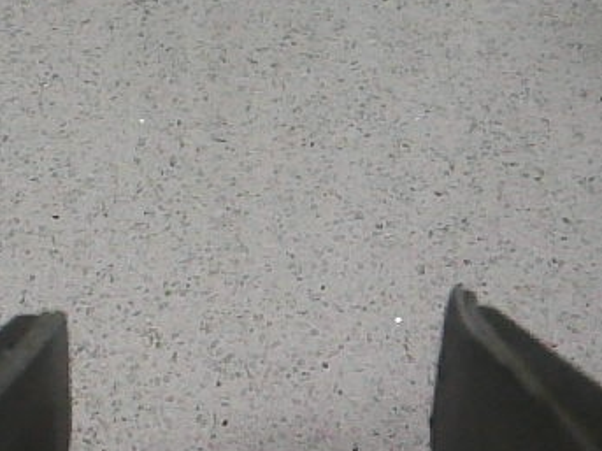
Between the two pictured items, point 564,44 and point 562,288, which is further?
point 564,44

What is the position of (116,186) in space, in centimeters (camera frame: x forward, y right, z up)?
(37.0, -8.0, 1.7)

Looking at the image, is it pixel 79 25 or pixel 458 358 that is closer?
pixel 458 358

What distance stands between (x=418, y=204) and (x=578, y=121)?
3.53 inches

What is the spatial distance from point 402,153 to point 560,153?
70mm

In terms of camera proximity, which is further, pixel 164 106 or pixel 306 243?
pixel 164 106

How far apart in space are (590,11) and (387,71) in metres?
0.112

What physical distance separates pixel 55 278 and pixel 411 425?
5.92 inches

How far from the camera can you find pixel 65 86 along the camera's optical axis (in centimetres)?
39.7

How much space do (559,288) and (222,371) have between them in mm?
139

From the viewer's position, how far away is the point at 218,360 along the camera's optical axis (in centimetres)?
33.2

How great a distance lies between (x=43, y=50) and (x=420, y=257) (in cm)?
20.5

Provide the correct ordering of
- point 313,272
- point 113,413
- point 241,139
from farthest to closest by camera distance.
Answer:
point 241,139 → point 313,272 → point 113,413

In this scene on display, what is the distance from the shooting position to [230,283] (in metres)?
0.349

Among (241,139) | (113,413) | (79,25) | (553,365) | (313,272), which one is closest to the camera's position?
(553,365)

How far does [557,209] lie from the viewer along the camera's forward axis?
14.78 inches

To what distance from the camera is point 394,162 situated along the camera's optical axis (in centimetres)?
38.4

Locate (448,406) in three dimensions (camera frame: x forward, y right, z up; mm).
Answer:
(116, 19, -23)

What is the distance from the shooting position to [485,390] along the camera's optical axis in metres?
0.104

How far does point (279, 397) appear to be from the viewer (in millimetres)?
327

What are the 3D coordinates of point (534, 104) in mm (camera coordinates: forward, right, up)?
(405, 108, 57)

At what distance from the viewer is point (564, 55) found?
0.421 meters

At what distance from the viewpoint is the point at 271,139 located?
0.387 meters
